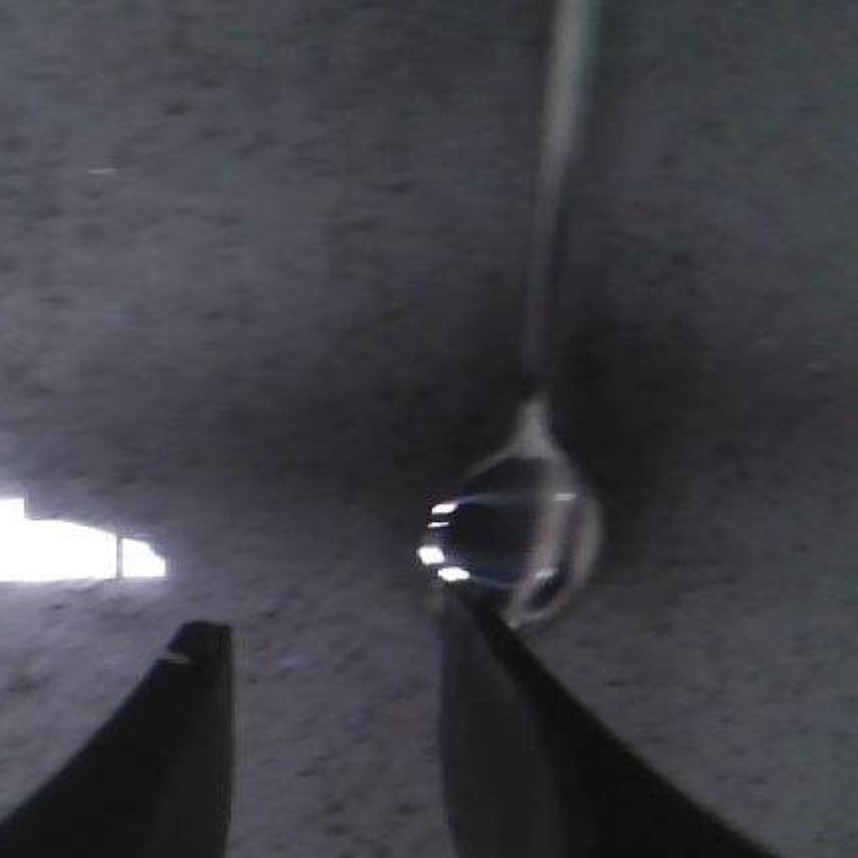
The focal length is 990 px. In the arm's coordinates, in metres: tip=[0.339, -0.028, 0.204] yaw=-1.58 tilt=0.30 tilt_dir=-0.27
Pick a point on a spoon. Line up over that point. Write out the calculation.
Spoon: pixel (519, 523)
Going straight down, the gripper lands at: (308, 539)
Error right in the image ~ 0.046 m
Error up in the image ~ 0.001 m
Image right, in the arm's axes = (cos(yaw), sin(yaw)) = (cos(-1.58), sin(-1.58)) = (-0.009, -1.000)
Image up, in the arm's axes = (-sin(yaw), cos(yaw)) = (1.000, -0.009)
Move = error right * image right + error up * image up = 0.046 * (-0.009, -1.000) + 0.001 * (1.000, -0.009) = (0.001, -0.046) m
Target = tip + move = (0.339, -0.028) + (0.001, -0.046) = (0.340, -0.074) m
Distance to move = sqrt(0.001**2 + (-0.046)**2) = 0.046 m
Lined up before the move (within 0.02 m)? 0.046 >= 0.02, so no
